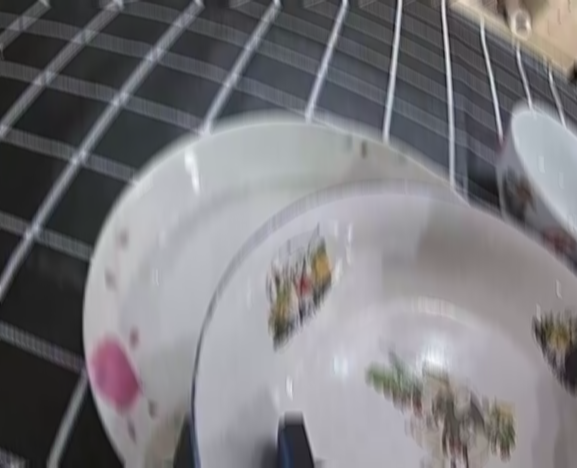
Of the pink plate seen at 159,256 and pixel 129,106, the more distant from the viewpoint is pixel 129,106.
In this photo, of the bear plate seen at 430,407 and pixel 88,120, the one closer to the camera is the bear plate seen at 430,407.
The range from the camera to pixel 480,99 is 14.3 inches.
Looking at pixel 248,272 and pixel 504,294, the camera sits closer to pixel 248,272.
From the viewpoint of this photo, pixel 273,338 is 5.2 inches away.
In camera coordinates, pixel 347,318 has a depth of 6.1 inches.
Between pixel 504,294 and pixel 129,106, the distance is 8.1 inches.
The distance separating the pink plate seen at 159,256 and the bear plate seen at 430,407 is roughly 4.4 inches.
